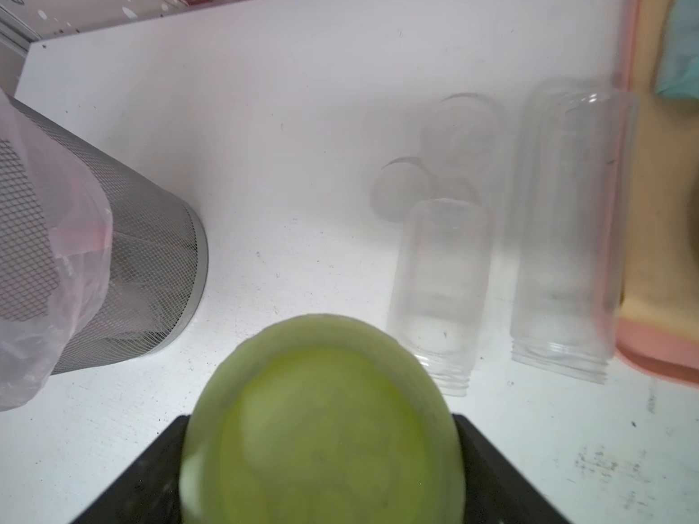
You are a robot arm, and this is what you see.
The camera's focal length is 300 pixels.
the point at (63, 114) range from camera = 44 cm
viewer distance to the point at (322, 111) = 33 cm
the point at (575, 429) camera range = 24 cm
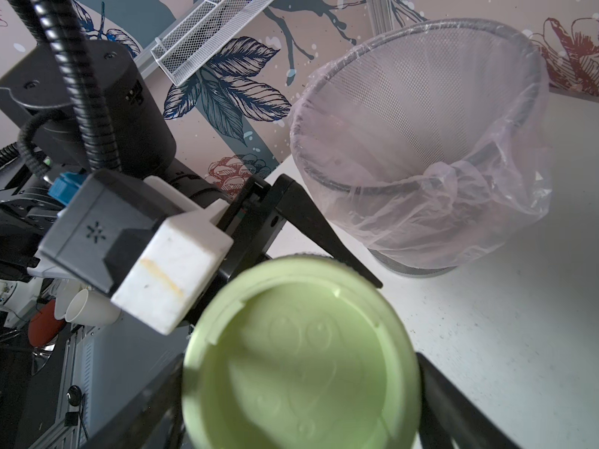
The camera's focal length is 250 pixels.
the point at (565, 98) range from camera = 46 cm
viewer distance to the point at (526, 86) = 21 cm
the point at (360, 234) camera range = 27 cm
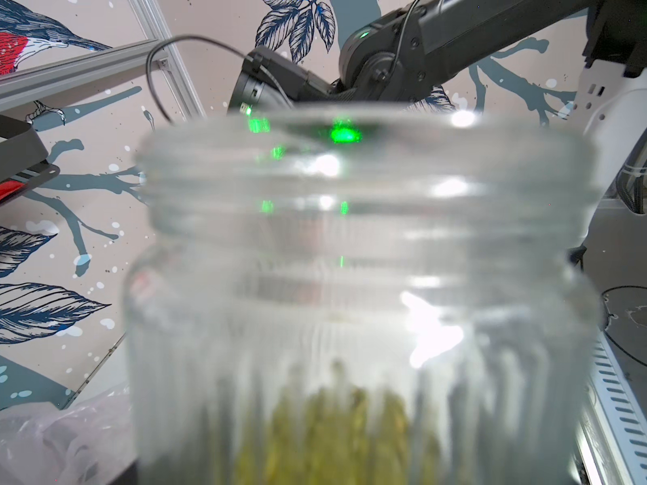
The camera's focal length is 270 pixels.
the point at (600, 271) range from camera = 47 cm
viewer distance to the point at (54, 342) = 52 cm
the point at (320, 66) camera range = 60 cm
